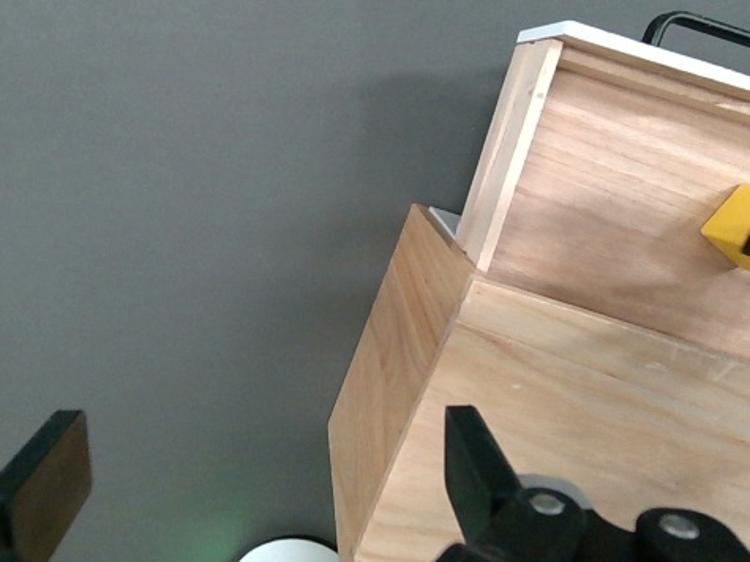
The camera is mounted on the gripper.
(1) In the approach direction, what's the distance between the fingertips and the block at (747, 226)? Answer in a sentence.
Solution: Only counting the approach direction, the block at (747, 226) is forward of the fingertip plane by 0.270 meters.
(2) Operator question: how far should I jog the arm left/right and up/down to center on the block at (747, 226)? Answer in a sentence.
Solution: Lining the jaws up with the block at (747, 226) requires a translation of 0.322 meters to the right and 0.032 meters up.
